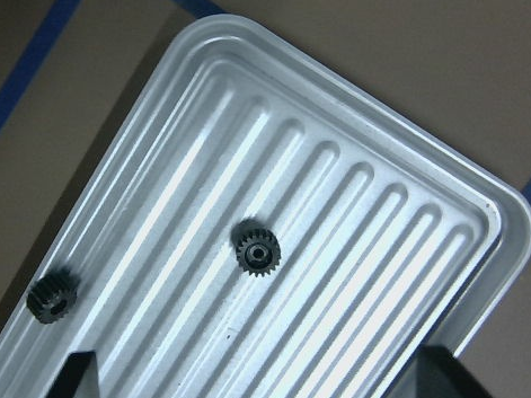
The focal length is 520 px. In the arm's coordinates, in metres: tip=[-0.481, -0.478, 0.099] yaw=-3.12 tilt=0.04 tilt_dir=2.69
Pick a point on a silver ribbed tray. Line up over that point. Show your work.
Silver ribbed tray: pixel (405, 241)
Where the gripper would land: (233, 261)
Error right in the image ~ 0.086 m
Error up in the image ~ 0.008 m
Image right, in the arm's axes = (cos(yaw), sin(yaw)) = (cos(-3.12), sin(-3.12)) = (-1.000, -0.022)
Image up, in the arm's axes = (-sin(yaw), cos(yaw)) = (0.022, -1.000)
Move = error right * image right + error up * image up = 0.086 * (-1.000, -0.022) + 0.008 * (0.022, -1.000) = (-0.086, -0.010) m
New position = tip + move = (-0.481, -0.478) + (-0.086, -0.010) = (-0.567, -0.488) m
Length of the move = sqrt((-0.086)**2 + (-0.010)**2) = 0.087 m
Lined up already (within 0.02 m)? 0.087 >= 0.02, so no
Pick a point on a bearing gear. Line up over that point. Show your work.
Bearing gear: pixel (256, 247)
Where the gripper would land: (233, 261)
Error right in the image ~ 0.011 m
Error up in the image ~ 0.010 m
Image right, in the arm's axes = (cos(yaw), sin(yaw)) = (cos(-3.12), sin(-3.12)) = (-1.000, -0.022)
Image up, in the arm's axes = (-sin(yaw), cos(yaw)) = (0.022, -1.000)
Move = error right * image right + error up * image up = 0.011 * (-1.000, -0.022) + 0.010 * (0.022, -1.000) = (-0.011, -0.010) m
New position = tip + move = (-0.481, -0.478) + (-0.011, -0.010) = (-0.492, -0.488) m
Length of the move = sqrt((-0.011)**2 + (-0.010)**2) = 0.015 m
Lined up already (within 0.02 m)? 0.015 < 0.02, so yes
